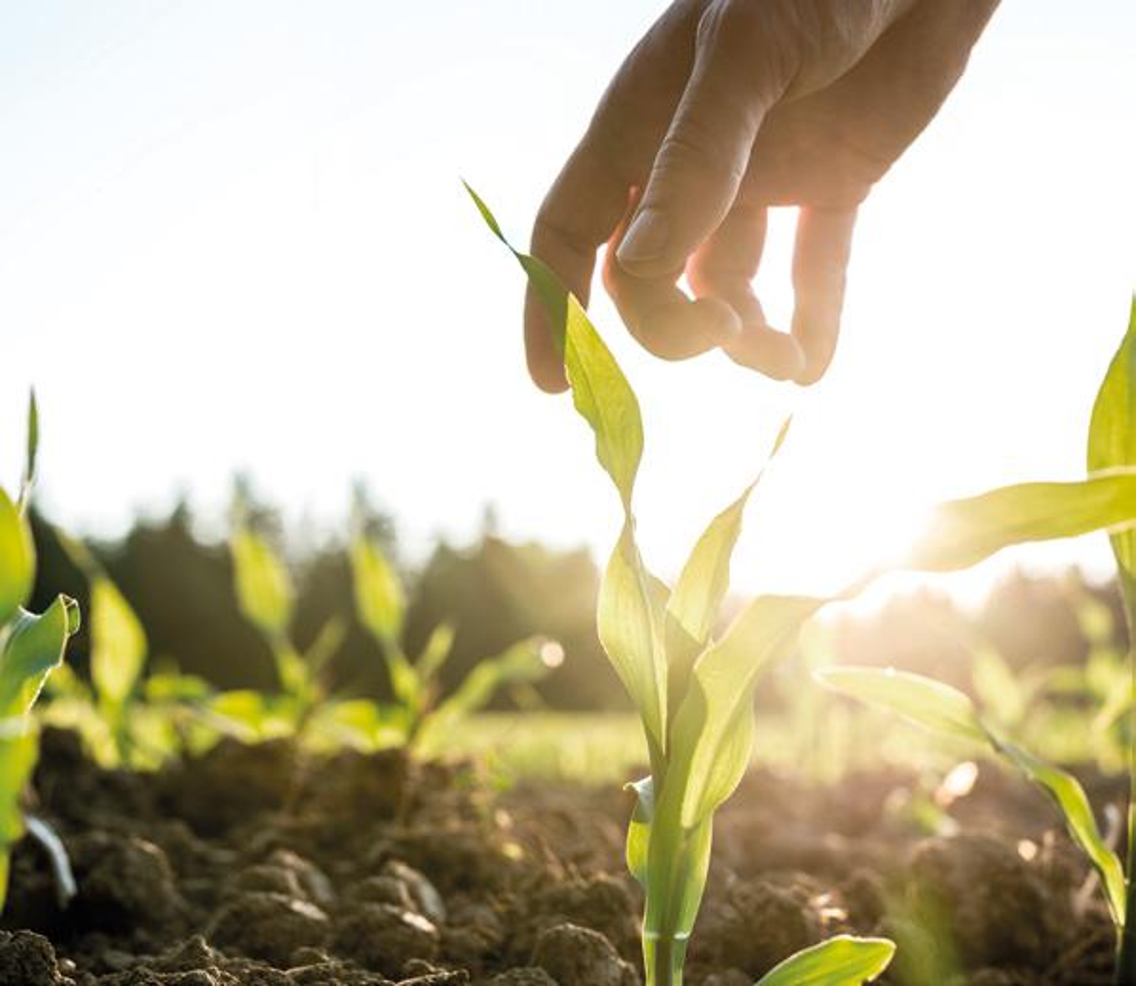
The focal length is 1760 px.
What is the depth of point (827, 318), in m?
0.709
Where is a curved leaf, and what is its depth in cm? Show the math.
Position in the image: (586, 369)
Edges: (464, 183), (627, 510)
Span in pixels = sqrt((627 - 464)**2 + (510 - 183)**2) = 365 px
Actual span ~ 10.3 cm
Depth = focal length * actual span / span in pixels = 1760 * 10.3 / 365 = 49.7 cm
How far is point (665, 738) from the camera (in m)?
0.496
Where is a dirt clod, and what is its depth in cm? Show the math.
Position in the image: (268, 926)
Edges: (209, 926), (329, 928)
Span in pixels = sqrt((329 - 209)**2 + (928 - 926)**2) = 120 px
Actual span ~ 4.1 cm
Depth = focal length * actual span / span in pixels = 1760 * 4.1 / 120 = 60.1 cm
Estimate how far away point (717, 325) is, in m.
0.592
